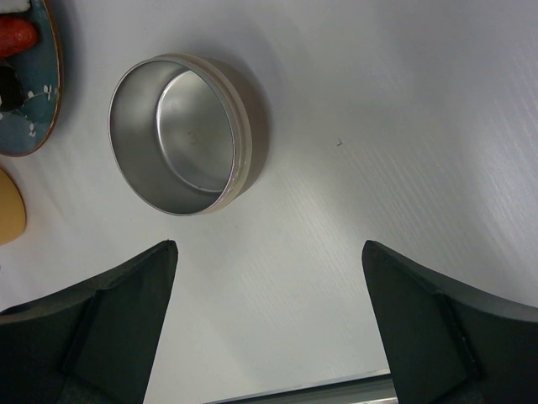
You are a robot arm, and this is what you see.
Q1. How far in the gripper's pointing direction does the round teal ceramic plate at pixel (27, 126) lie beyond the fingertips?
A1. 203 mm along the approach axis.

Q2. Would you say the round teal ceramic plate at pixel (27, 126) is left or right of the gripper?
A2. It's left for the round teal ceramic plate at pixel (27, 126).

